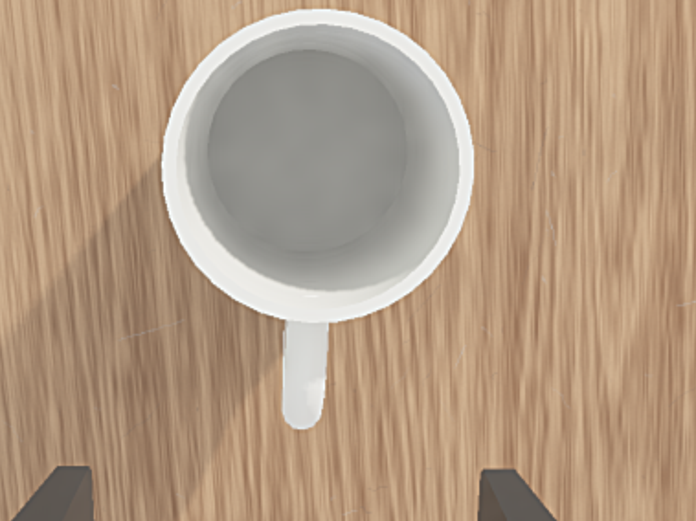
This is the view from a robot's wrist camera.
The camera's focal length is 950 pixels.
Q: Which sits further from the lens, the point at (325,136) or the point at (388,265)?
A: the point at (325,136)
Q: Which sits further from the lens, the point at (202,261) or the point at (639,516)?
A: the point at (639,516)
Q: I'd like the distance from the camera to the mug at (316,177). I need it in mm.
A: about 292 millimetres
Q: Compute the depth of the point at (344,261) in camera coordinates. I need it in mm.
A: about 267 millimetres
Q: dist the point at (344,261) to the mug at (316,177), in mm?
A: about 37 millimetres
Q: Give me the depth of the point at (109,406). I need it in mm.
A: about 303 millimetres
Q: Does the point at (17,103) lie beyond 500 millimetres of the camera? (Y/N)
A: N
